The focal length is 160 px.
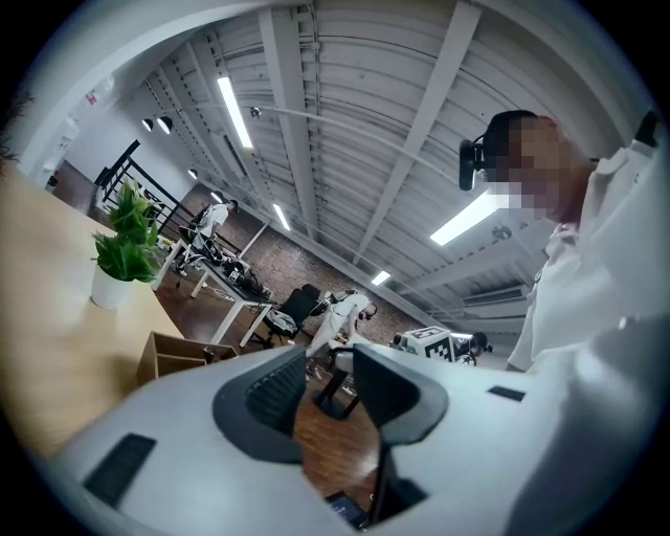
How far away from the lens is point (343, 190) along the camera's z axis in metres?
2.653

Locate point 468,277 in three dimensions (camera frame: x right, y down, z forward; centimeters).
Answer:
(258.3, 20.5, 249.9)

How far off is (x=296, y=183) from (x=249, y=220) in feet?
10.837

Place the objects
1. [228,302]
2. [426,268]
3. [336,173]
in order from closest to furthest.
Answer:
[336,173] < [228,302] < [426,268]

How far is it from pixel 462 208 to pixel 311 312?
2250 millimetres

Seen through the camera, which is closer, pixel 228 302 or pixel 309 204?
pixel 228 302

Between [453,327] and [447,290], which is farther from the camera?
[453,327]

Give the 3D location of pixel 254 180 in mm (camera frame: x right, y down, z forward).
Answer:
(-2132, -2349, 3707)

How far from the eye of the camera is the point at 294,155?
2.019 m

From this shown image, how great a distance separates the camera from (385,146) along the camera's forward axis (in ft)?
5.048

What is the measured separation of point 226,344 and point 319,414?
51.83 inches

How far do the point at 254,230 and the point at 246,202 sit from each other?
4.071 ft

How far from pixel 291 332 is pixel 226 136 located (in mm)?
4236

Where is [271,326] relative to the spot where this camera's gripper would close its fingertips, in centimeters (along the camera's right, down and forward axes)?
(-78.4, 68.3, 172.5)

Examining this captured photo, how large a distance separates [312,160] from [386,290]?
3923mm

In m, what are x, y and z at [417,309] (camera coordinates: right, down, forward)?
(2.555, 1.295, 4.445)

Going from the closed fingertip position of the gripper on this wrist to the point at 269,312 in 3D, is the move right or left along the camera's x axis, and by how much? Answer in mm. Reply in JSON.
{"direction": "left", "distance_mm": 873}

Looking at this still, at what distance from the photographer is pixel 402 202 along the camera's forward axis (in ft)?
7.039

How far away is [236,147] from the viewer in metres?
2.666

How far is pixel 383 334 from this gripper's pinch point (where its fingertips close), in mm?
4948

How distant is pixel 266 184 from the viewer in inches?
161.83

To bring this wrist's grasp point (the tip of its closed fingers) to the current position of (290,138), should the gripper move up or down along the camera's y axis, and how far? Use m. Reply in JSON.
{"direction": "up", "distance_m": 1.785}

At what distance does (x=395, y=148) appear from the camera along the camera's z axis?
1.187m

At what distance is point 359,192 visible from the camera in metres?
2.482

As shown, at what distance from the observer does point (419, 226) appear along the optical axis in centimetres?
233.8

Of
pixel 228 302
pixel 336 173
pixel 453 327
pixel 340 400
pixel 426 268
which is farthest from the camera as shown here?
pixel 453 327

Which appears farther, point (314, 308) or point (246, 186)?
point (246, 186)
